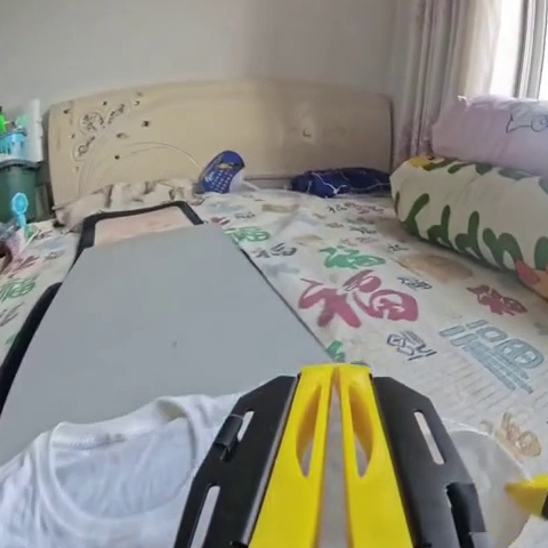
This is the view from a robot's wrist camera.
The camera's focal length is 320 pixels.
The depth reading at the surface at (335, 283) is 61.5 cm.
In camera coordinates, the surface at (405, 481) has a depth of 6.0 cm.
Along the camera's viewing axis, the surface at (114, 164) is 152.2 cm out.
